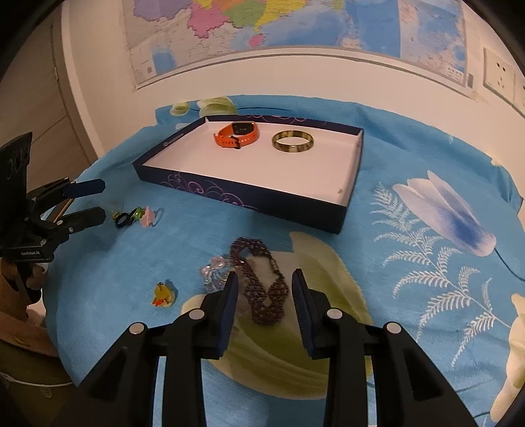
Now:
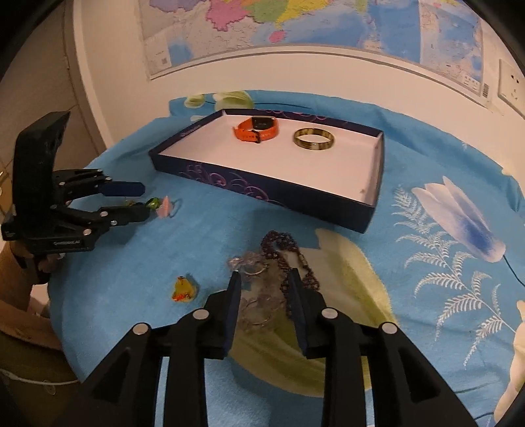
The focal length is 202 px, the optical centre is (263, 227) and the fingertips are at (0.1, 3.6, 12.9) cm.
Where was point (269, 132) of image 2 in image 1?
[248, 137]
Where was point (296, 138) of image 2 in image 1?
[275, 141]
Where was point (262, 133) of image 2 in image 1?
[242, 138]
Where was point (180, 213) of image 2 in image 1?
[161, 222]
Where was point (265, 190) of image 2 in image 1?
[240, 196]
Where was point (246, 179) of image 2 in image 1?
[222, 187]
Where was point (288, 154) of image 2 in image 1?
[266, 158]
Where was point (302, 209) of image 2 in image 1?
[276, 213]
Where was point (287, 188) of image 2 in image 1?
[262, 193]
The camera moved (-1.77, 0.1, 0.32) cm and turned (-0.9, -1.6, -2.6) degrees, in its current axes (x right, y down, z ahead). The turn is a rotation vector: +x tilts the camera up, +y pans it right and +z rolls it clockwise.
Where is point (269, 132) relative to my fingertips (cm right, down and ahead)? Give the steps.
Match in image 1: (248, 137)
Lens distortion: too large to triangulate
Estimated depth ≈ 27.4 cm
Right of the camera ≈ 0.8 cm
Down from the camera ≈ -13.9 cm
Offset = (right, down, depth) - fingertips = (0.8, -13.9, 27.4) - (0.1, 3.6, 12.9) = (0.7, -17.5, 14.5) cm
Would the fingertips close on that exact spot? no
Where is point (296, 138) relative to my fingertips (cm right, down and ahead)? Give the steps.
Match in image 1: (275, 141)
Lens distortion: too large to triangulate
Estimated depth ≈ 26.0 cm
Right of the camera ≈ 4.5 cm
Down from the camera ≈ -12.5 cm
Offset = (right, down, depth) - fingertips = (4.5, -12.5, 26.0) - (0.1, 3.6, 12.9) = (4.4, -16.1, 13.1) cm
Would the fingertips close on that exact spot? no
